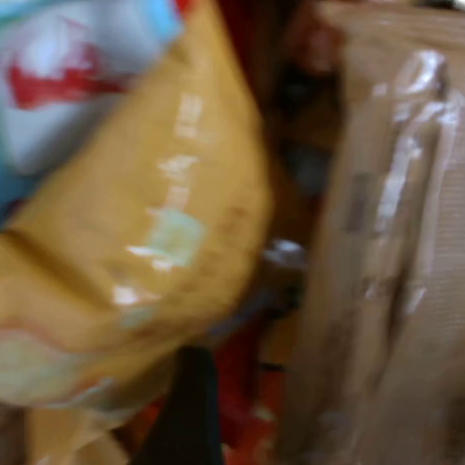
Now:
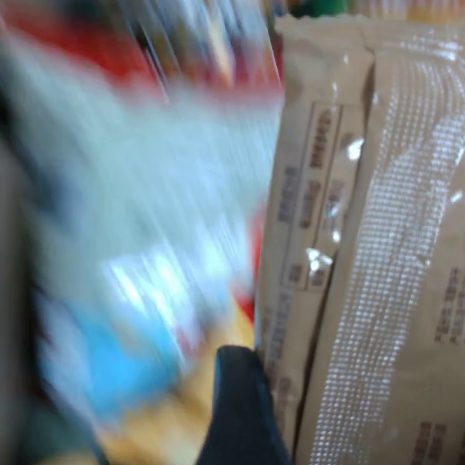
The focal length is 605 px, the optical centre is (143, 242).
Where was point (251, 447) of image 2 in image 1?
on the gripper
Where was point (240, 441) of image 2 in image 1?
on the gripper
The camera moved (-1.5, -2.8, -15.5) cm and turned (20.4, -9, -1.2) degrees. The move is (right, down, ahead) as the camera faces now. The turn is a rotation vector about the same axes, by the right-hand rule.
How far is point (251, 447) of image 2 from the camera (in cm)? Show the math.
In image 1: it moves with the camera, so can't triangulate
Estimated depth: about 7.8 cm
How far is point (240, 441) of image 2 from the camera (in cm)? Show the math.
In image 1: it moves with the camera, so can't triangulate
Estimated depth: about 7.9 cm
